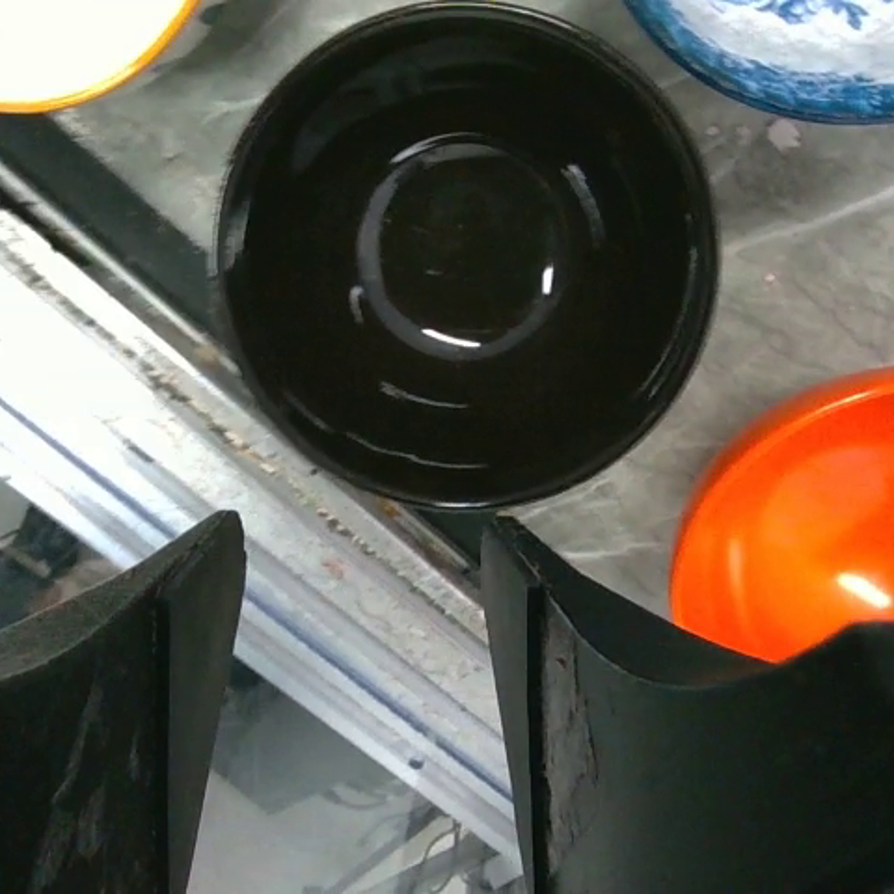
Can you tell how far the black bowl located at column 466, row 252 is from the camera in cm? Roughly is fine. Approximately 21 cm
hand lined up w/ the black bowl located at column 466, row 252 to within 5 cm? Yep
